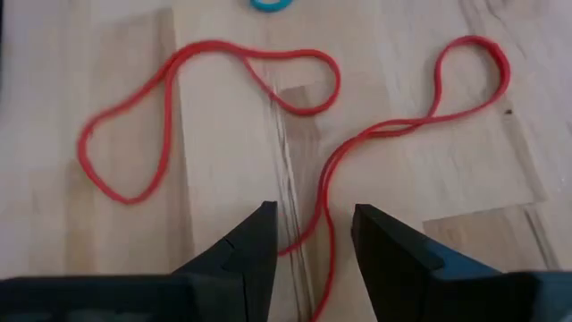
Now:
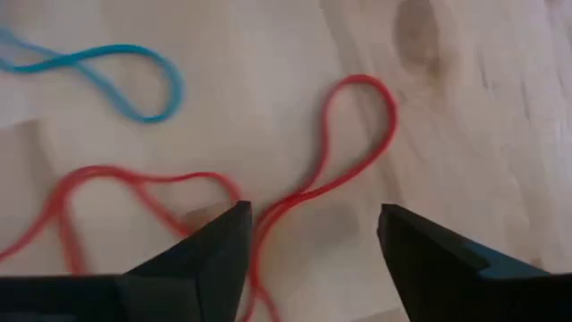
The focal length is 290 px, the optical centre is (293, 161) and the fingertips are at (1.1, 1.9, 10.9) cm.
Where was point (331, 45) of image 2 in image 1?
out of view
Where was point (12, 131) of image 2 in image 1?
[150, 16]
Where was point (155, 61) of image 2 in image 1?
out of view
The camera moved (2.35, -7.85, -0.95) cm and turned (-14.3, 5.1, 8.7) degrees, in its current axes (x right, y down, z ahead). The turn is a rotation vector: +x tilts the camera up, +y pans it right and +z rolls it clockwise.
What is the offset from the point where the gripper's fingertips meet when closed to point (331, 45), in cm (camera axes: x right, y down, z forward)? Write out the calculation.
Match in image 1: out of view, so can't triangulate
Depth by eye ~ 10.9 cm
Right of the camera = (x - centre x) * depth / focal length = (331 - 293) * 10.9 / 290 = 1.4 cm
Down from the camera = (y - centre y) * depth / focal length = (45 - 161) * 10.9 / 290 = -4.4 cm
From the fingertips = (right, down, depth) - fingertips = (1.4, -4.4, 10.9) - (1.1, 1.9, 10.9) = (0.3, -6.3, 0.0) cm
Between the fingers? no
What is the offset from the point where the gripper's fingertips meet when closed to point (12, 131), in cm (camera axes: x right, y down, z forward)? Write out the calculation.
Match in image 1: (150, 16)
Lens distortion: small
Corrected for the turn = (150, 16) rotated by (14.3, -5.1, -8.7) degrees = (55, -69)
Parallax in y = -69 - 131 = -200 px
Pixels from centre = -69 - 161 = -230 px
Depth = (focal length * move down - pixels from centre * move ahead) / parallax = (290 * (-7.85) - (-230) * (-0.95)) / (-200) = (-2276.5 - 218.5) / (-200) = -2495 / (-200) = 12.5 cm
Right of the camera ~ -12.3 cm
Down from the camera ~ -1.3 cm
From the fingertips = (right, down, depth) - fingertips = (-12.3, -1.3, 12.5) - (1.1, 1.9, 10.9) = (-13.4, -3.2, 1.6) cm
Between the fingers? no
